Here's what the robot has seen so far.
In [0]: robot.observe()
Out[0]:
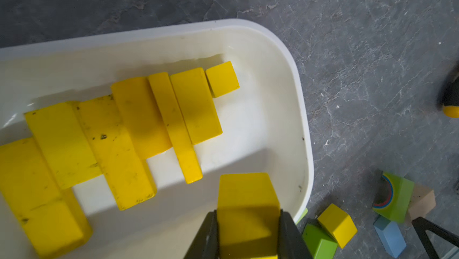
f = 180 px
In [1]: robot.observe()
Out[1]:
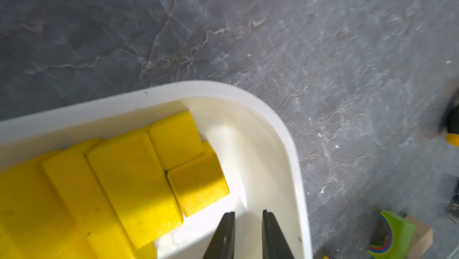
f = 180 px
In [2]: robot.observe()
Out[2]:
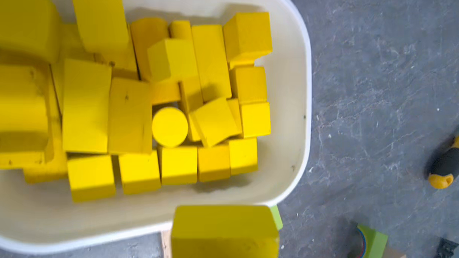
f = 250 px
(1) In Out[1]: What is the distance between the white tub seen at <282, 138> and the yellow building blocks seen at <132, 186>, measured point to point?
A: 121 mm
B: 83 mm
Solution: B
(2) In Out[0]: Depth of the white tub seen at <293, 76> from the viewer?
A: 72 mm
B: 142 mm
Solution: B
